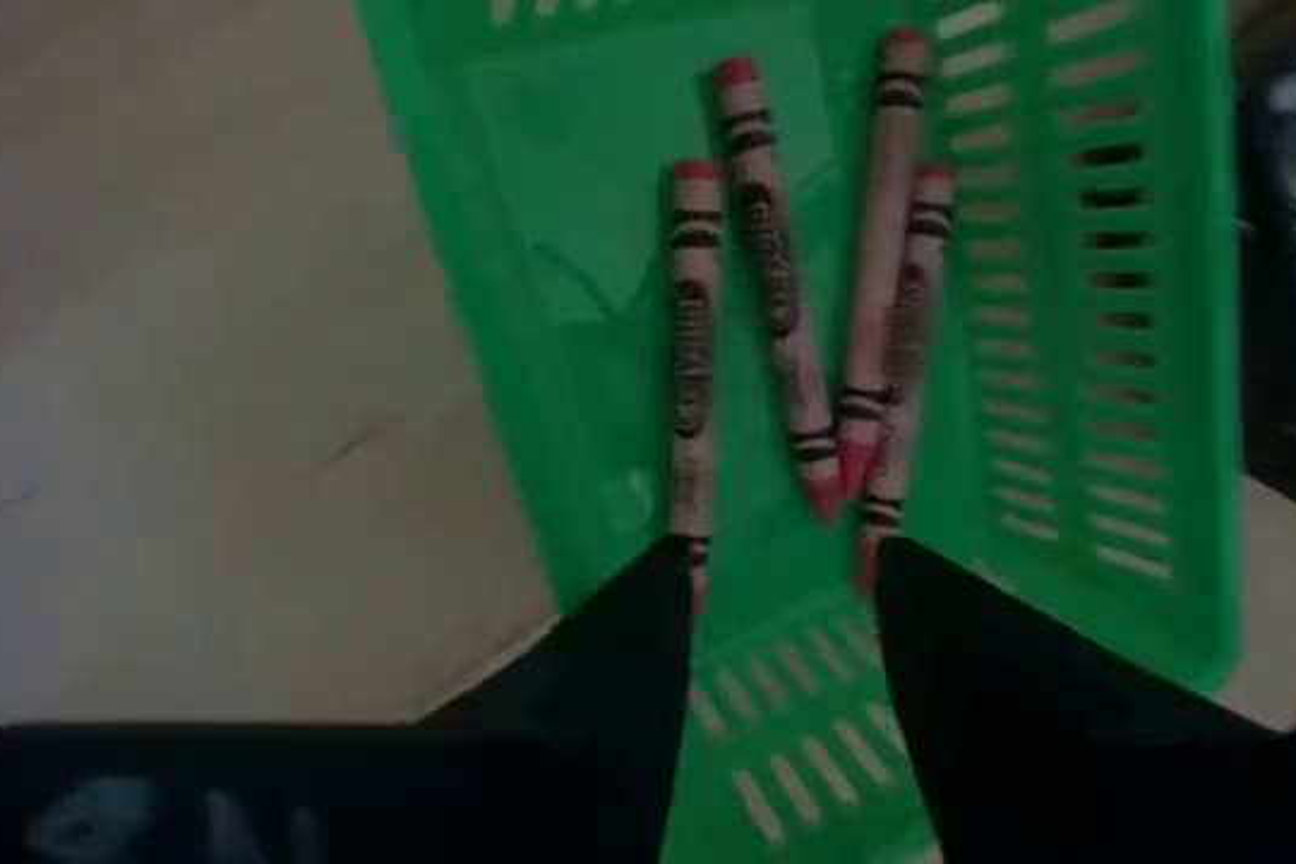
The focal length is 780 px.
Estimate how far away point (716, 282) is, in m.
0.14
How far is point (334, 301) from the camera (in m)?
0.13
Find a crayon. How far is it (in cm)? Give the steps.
Position in the image: (742, 92)
Endpoints: (734, 61), (827, 525)
Apparent size = √((827 - 734)² + (525 - 61)²) = 473 px
True size ≈ 9.1 cm
Distance = focal length × true size / apparent size = 780 × 9.1 / 473 = 15.0 cm
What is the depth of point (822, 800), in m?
0.13
